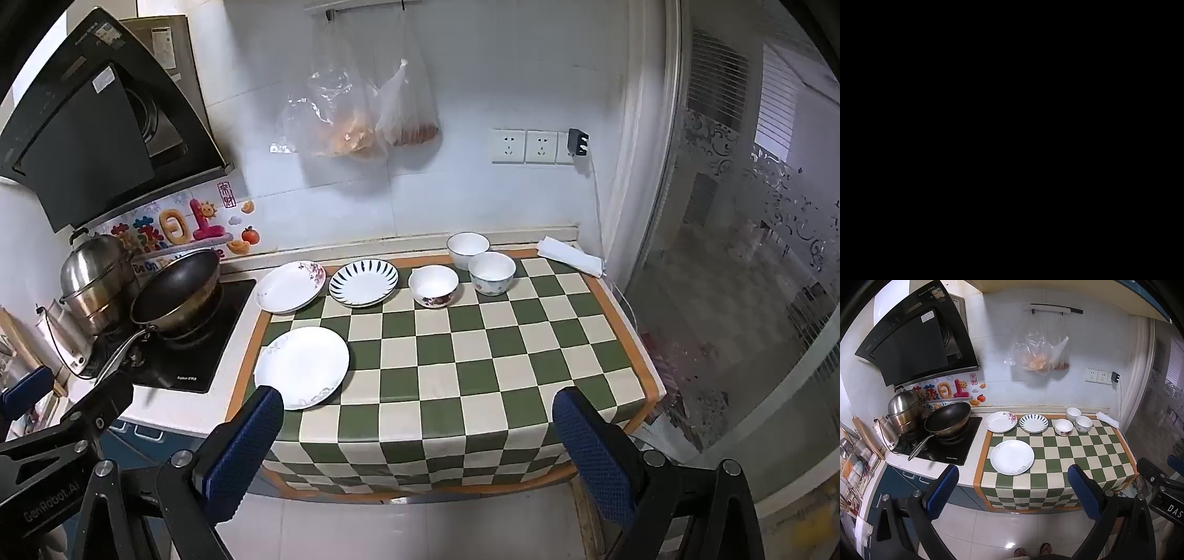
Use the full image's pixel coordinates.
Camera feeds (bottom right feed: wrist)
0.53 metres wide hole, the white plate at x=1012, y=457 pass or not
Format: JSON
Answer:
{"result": true}
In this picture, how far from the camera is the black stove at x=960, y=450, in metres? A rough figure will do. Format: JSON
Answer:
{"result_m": 0.69}
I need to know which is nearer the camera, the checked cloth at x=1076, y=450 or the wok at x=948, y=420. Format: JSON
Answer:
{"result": "checked cloth"}
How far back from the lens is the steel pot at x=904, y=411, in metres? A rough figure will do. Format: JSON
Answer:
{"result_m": 0.62}
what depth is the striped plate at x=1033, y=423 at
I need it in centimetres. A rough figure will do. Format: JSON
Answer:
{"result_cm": 83}
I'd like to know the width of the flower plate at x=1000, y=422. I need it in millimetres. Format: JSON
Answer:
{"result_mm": 204}
